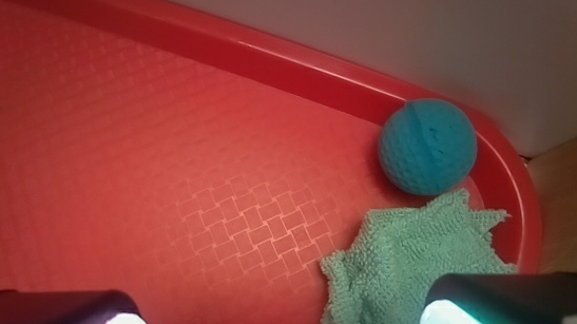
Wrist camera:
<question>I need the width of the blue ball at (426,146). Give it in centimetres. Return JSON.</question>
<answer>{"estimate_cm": 3.7}</answer>
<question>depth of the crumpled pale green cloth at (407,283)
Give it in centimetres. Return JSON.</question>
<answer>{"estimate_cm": 13.0}</answer>
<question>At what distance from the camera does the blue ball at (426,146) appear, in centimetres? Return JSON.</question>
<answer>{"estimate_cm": 13.1}</answer>
